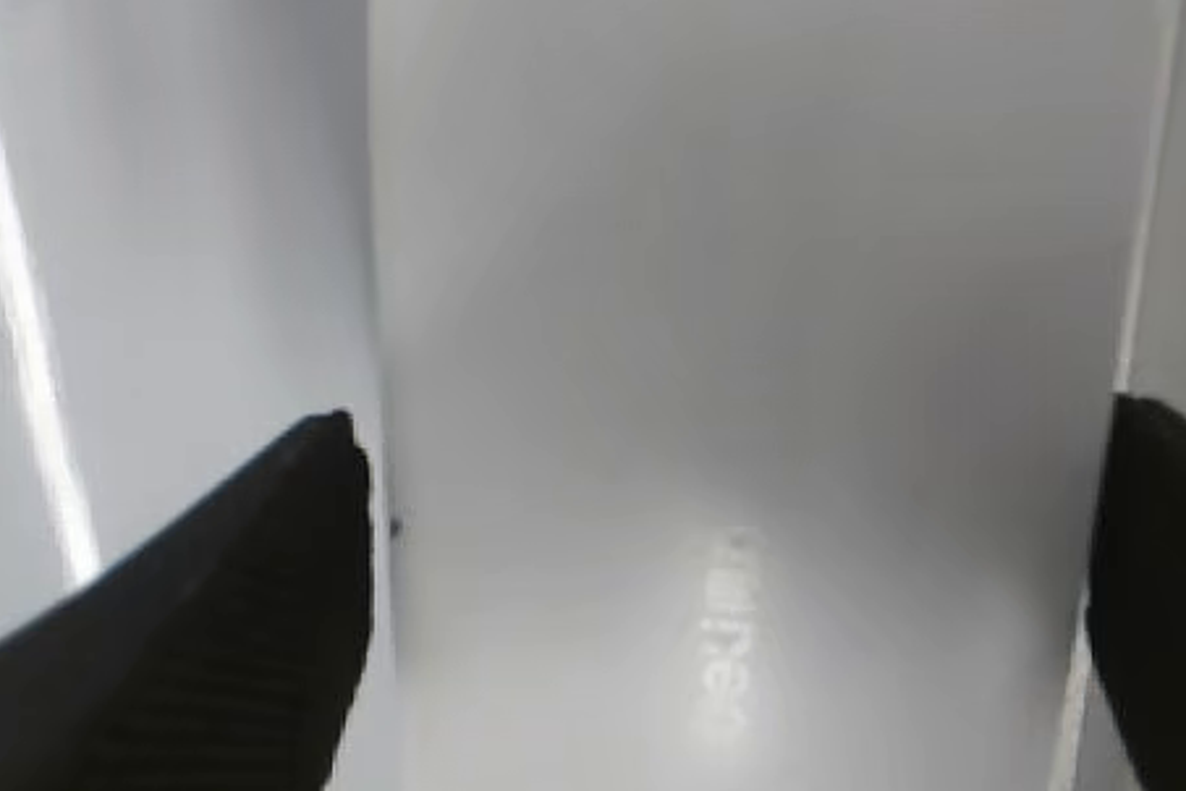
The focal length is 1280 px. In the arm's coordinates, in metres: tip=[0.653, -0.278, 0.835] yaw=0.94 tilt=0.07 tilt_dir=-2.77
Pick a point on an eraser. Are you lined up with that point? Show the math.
Eraser: pixel (747, 302)
Spot straight below the gripper: (724, 497)
Error right in the image ≈ 0.003 m
Error up in the image ≈ 0.023 m
Image right, in the arm's axes = (cos(yaw), sin(yaw)) = (cos(0.94), sin(0.94)) = (0.590, 0.808)
Image up, in the arm's axes = (-sin(yaw), cos(yaw)) = (-0.808, 0.590)
Move = error right × image right + error up × image up = 0.003 × (0.590, 0.808) + 0.023 × (-0.808, 0.590) = (-0.017, 0.016) m
Goal = tip + move = (0.653, -0.278) + (-0.017, 0.016) = (0.636, -0.262) m
Length of the move = √((-0.017)² + 0.016²) = 0.023 m
Lined up (within 0.02 m)? 0.023 ≥ 0.02, so no
